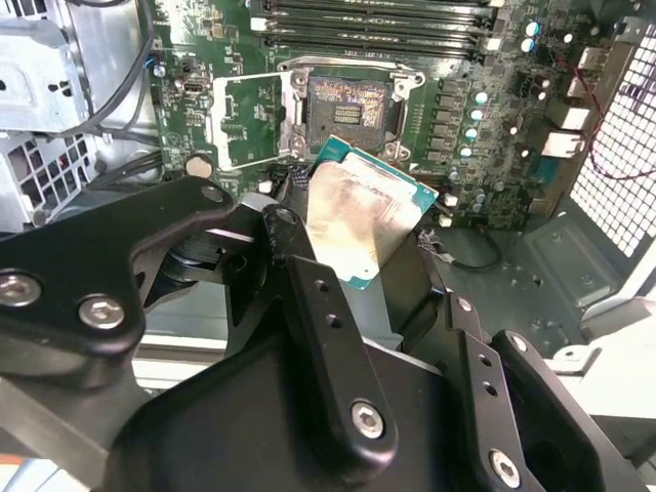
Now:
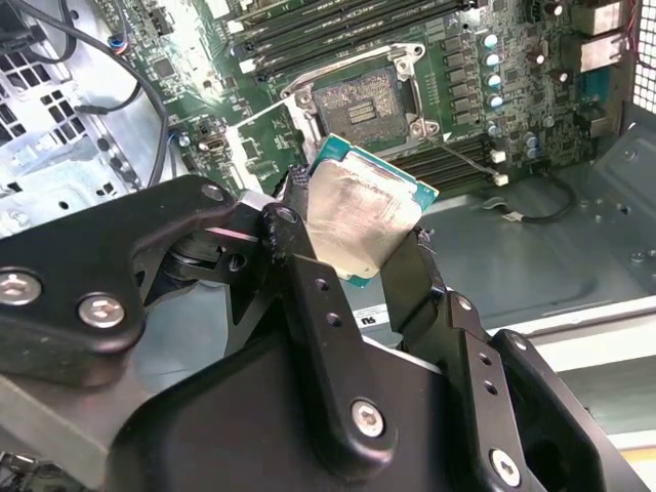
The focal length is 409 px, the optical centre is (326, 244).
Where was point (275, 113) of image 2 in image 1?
[265, 81]
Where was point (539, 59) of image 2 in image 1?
[512, 130]
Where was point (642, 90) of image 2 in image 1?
[580, 188]
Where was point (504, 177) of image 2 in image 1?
[448, 220]
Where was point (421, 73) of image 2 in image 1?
[414, 100]
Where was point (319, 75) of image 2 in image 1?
[322, 63]
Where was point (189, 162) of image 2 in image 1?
[156, 95]
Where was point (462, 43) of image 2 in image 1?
[457, 89]
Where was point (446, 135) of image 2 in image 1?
[413, 165]
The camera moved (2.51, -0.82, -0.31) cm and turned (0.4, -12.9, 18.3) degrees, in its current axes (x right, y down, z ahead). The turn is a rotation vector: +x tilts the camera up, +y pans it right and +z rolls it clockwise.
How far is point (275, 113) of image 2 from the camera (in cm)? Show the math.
Same point in image 1: (265, 81)
Lens distortion: small
With the camera's turn undone = (265, 81) rotated by (-0.4, 12.9, -18.3) degrees = (310, 100)
Shift in x = 310 - 275 = 35 px
Pixels from centre = 310 - 326 = -16 px
Depth = (focal length * move right - pixels from centre * move ahead) / shift = (409 * 2.51 - (-16) * (-0.31)) / 35 = (1026.59 - 4.96) / 35 = 1021.63 / 35 = 29.2 cm
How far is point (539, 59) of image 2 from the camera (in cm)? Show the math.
Same point in image 1: (512, 130)
Lens distortion: small
With the camera's turn undone = (512, 130) rotated by (-0.4, 12.9, -18.3) degrees = (582, 43)
Shift in x = 582 - 539 = 43 px
Pixels from centre = 582 - 326 = 256 px
Depth = (focal length * move right - pixels from centre * move ahead) / shift = (409 * 2.51 - 256 * (-0.31)) / 43 = (1026.59 - (-79.36)) / 43 = 1105.95 / 43 = 25.7 cm
